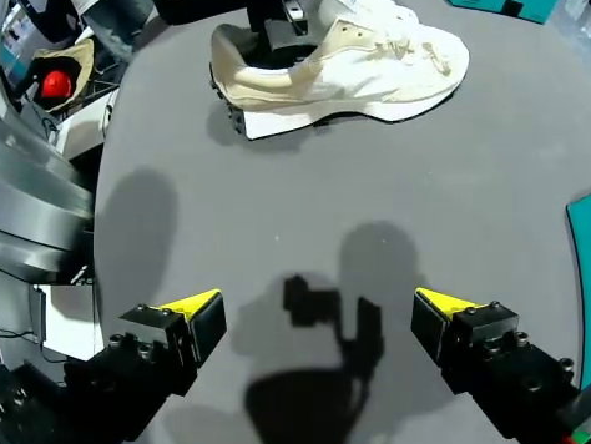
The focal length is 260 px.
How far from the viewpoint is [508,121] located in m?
0.238

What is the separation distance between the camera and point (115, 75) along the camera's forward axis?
53.85 inches

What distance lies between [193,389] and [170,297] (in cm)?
10.3

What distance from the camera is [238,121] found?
0.284 metres

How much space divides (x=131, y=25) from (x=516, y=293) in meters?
1.461

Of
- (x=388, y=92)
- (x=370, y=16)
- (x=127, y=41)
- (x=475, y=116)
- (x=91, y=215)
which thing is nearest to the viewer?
(x=370, y=16)

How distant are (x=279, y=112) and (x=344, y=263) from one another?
0.531 ft

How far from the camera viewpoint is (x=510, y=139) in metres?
0.234

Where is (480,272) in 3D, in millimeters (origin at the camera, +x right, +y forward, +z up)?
(181, 212, -54)

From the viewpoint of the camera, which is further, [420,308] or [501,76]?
[501,76]

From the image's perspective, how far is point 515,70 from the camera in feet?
0.825

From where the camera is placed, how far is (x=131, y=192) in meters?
0.286

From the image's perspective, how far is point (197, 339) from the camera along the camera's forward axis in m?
0.087

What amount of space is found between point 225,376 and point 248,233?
0.147m

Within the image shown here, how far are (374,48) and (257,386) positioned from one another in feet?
1.076

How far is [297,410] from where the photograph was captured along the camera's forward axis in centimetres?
20.8

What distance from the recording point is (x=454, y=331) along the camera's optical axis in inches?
2.77

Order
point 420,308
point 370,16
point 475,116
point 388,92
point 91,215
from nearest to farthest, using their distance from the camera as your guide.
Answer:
point 420,308, point 370,16, point 388,92, point 475,116, point 91,215

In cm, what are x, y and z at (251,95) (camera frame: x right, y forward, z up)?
(-4.3, 22.1, 11.5)

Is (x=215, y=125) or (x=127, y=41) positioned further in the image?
(x=127, y=41)

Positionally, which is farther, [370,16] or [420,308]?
[370,16]

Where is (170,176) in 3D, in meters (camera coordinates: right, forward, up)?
(-0.147, 0.282, 0.050)

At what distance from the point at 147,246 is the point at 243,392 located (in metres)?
0.185
